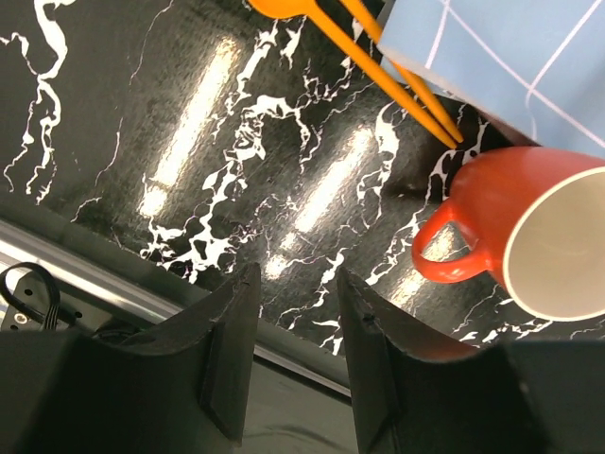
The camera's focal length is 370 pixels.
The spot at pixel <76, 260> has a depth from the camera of 0.300 m.
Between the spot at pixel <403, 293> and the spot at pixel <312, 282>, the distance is 0.076 m.
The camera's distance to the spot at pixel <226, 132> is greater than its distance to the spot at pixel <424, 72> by 0.050 m.
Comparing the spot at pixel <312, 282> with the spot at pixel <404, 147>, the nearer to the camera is the spot at pixel <404, 147>.
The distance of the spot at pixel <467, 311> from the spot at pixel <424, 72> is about 0.204 m.
